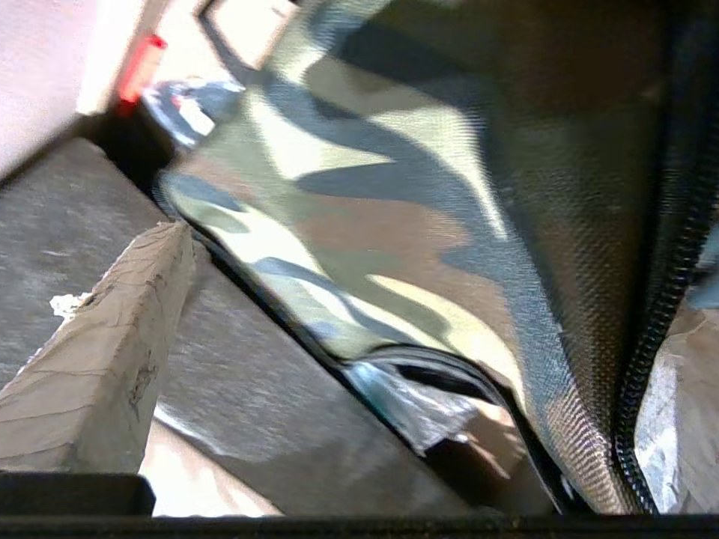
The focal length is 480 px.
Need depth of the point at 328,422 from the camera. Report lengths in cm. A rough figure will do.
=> 80 centimeters
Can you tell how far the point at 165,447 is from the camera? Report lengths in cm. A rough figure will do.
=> 65 centimeters
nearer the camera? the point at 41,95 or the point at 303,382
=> the point at 41,95
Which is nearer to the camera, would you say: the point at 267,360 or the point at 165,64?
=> the point at 165,64
